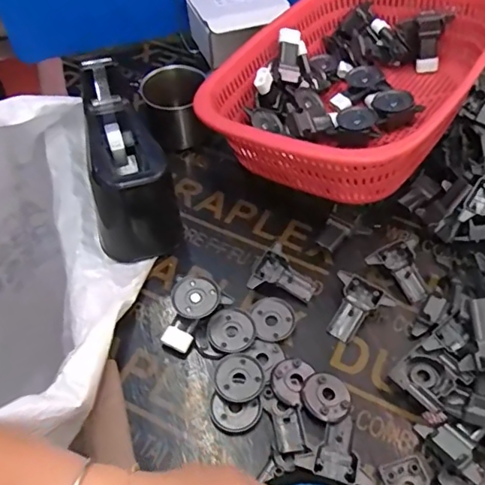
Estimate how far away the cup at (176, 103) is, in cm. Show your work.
Opposite edges: (173, 64), (173, 151)
Physical size: about 10.2 cm
Apparent size = 151 - 64 = 87 px
Focal length: about 520 px
Distance from the camera = focal length * physical size / apparent size = 520 * 10.2 / 87 = 61.0 cm
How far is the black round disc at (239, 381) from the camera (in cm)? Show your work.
Opposite edges: (213, 378), (264, 378)
Physical size: about 4.3 cm
Apparent size = 264 - 213 = 51 px
Distance from the camera = focal length * physical size / apparent size = 520 * 4.3 / 51 = 43.8 cm
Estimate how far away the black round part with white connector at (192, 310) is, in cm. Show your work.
Opposite edges: (216, 283), (161, 343)
Physical size: about 7.4 cm
Apparent size = sqrt((216 - 161)^2 + (343 - 283)^2) = 81 px
Distance from the camera = focal length * physical size / apparent size = 520 * 7.4 / 81 = 47.5 cm
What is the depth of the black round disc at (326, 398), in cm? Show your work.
Opposite edges: (325, 373), (325, 423)
Physical size: about 4.2 cm
Apparent size = 423 - 373 = 50 px
Distance from the camera = focal length * physical size / apparent size = 520 * 4.2 / 50 = 43.7 cm
